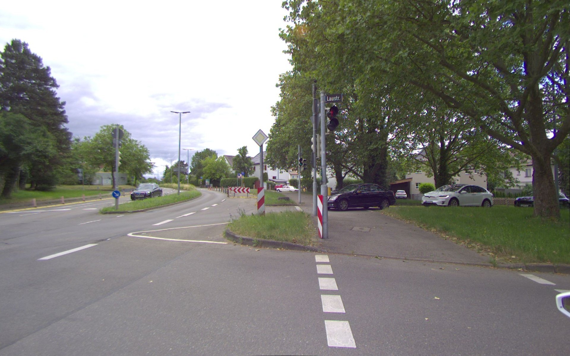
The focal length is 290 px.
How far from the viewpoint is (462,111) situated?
11.9m

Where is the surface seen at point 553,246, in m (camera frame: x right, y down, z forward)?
(5.37, 1.28, 5.89)

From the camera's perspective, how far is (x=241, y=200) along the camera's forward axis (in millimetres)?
21483

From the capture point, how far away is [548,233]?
703 centimetres

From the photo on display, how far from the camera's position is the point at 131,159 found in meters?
60.4

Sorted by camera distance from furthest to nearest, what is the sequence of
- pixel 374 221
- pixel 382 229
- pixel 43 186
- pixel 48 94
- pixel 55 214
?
pixel 43 186
pixel 48 94
pixel 55 214
pixel 374 221
pixel 382 229

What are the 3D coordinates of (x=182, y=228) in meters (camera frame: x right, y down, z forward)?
(-3.28, 1.44, 9.12)

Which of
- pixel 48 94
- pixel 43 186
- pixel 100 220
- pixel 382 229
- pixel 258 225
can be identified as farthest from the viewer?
pixel 43 186

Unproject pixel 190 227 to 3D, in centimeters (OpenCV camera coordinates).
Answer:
(-305, 143, 926)

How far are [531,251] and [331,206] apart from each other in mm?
10597

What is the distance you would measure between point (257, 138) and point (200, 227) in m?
3.40

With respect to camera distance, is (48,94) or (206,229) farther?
(48,94)

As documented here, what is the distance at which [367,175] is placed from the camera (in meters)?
28.6

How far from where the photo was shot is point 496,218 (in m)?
9.55

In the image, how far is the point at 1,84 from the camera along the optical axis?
27462mm

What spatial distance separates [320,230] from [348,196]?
8.64m

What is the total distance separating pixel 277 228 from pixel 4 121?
29771mm

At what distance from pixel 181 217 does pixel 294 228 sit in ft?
21.9

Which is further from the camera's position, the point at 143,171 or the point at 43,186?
the point at 143,171

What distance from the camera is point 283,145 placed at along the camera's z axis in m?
31.4

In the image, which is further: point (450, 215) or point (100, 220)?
point (100, 220)

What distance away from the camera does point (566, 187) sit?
47.5 meters

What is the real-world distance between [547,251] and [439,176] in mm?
28439
